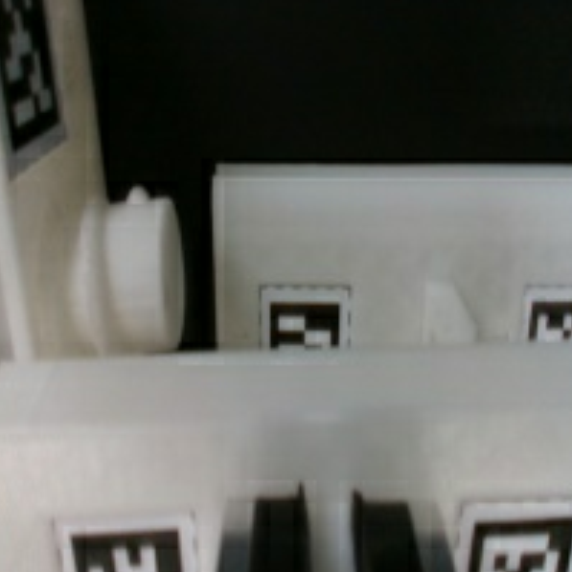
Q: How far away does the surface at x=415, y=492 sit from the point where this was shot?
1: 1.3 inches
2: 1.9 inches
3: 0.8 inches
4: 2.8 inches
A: 4: 2.8 inches
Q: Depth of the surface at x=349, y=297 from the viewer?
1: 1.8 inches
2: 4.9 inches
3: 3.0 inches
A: 2: 4.9 inches
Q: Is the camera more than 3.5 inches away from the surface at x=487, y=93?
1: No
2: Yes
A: 2: Yes
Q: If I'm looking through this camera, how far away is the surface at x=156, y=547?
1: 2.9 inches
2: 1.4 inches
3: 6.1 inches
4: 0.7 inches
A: 1: 2.9 inches
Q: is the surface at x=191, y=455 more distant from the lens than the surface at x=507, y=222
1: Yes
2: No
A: 2: No
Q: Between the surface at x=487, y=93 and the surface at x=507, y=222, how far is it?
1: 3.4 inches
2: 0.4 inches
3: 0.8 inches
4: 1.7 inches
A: 3: 0.8 inches
